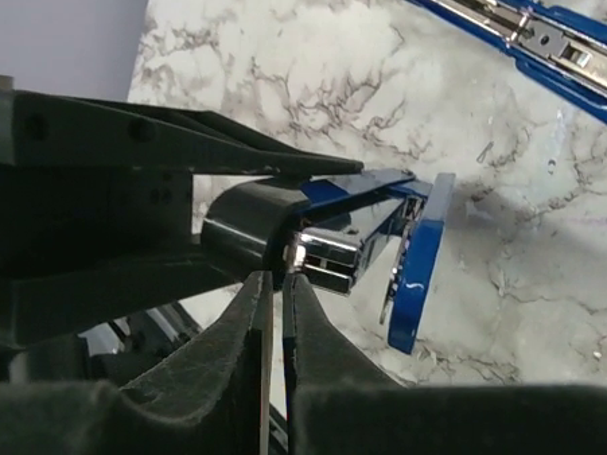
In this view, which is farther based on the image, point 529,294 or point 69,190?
point 529,294

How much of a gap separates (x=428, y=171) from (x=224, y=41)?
0.856 ft

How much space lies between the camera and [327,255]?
0.512 feet

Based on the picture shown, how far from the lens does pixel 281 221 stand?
159mm

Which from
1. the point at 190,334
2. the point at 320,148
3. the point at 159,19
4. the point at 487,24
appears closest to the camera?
the point at 487,24

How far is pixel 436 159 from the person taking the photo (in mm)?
305

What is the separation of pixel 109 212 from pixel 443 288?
6.64 inches

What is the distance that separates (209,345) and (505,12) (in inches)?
8.47

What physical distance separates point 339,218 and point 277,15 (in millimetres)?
298

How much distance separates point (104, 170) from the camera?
20.6 centimetres

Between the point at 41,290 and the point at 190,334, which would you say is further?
the point at 190,334

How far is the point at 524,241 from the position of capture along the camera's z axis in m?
0.263

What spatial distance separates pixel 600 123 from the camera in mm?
239

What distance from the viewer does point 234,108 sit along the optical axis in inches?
18.41

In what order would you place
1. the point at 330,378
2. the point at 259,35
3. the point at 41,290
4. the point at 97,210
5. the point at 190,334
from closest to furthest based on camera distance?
the point at 330,378, the point at 41,290, the point at 97,210, the point at 259,35, the point at 190,334

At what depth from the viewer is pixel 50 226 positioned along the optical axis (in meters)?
0.190

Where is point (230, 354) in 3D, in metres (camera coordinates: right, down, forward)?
(-0.011, 0.020, 0.091)

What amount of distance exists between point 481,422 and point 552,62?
23.0 centimetres

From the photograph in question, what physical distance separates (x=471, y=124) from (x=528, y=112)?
0.100 ft

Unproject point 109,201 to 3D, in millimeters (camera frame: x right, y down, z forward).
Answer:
(-70, -10, 210)

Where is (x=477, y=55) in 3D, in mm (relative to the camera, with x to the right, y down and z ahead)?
(87, -86, 290)

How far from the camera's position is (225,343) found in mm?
96

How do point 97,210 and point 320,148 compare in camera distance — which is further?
point 320,148
